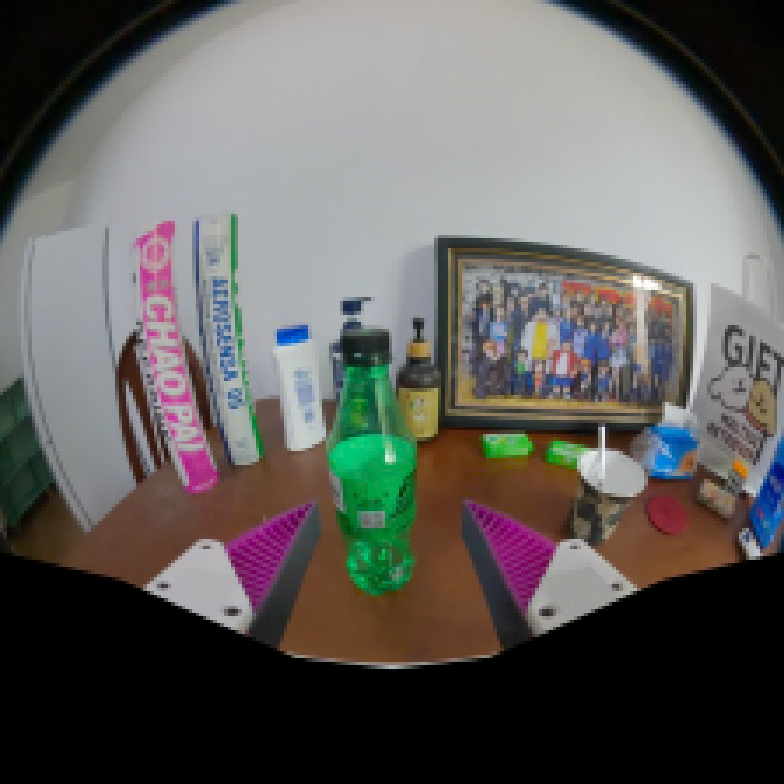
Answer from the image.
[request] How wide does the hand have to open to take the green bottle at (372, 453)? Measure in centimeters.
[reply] About 5.6 cm
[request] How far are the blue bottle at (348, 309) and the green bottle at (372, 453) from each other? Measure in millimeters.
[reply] About 319 mm
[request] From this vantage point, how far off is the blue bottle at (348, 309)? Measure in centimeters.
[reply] About 46.0 cm
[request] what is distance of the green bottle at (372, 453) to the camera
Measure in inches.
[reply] About 7.6 in
